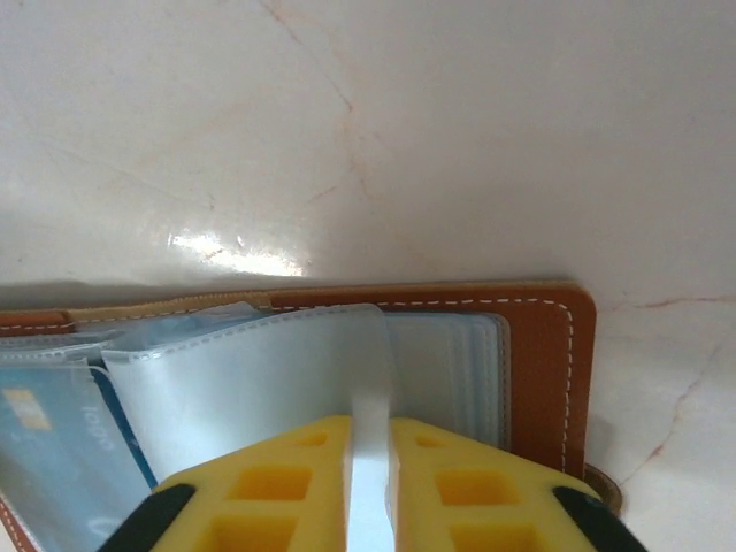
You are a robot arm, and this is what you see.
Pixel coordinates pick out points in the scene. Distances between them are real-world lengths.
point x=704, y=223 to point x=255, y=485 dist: 8.2 cm
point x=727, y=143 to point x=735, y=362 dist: 4.0 cm
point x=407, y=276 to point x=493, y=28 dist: 4.1 cm
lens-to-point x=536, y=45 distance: 6.4 cm
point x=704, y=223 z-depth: 7.1 cm
